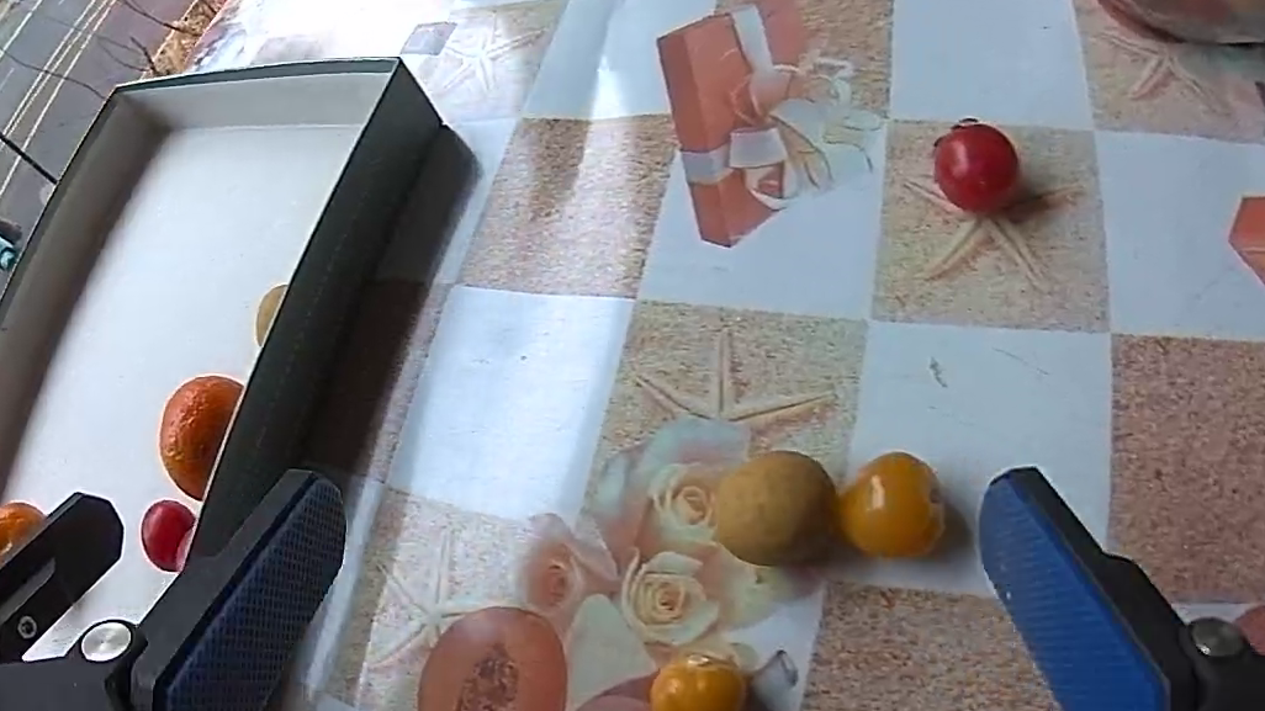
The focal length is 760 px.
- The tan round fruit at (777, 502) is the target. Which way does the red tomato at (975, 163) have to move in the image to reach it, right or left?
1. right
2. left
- 2
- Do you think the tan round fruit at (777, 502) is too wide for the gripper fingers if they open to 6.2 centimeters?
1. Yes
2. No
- 2
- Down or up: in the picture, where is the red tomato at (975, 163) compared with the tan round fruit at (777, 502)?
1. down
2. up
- 2
